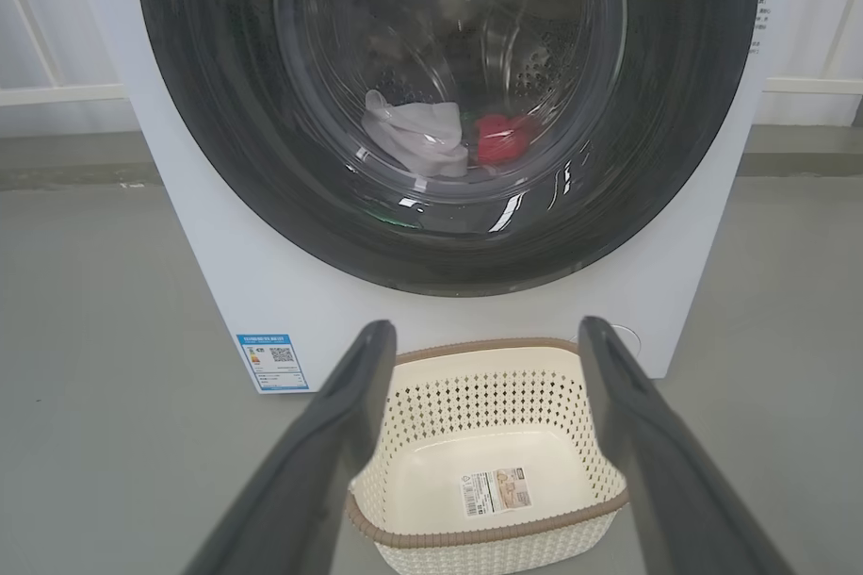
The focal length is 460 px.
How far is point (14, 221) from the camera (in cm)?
111.9
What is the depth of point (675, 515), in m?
0.062
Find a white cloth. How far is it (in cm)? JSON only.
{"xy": [413, 129], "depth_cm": 53.0}
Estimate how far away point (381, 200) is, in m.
0.476
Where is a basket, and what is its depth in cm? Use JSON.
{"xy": [488, 495], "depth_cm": 56.5}
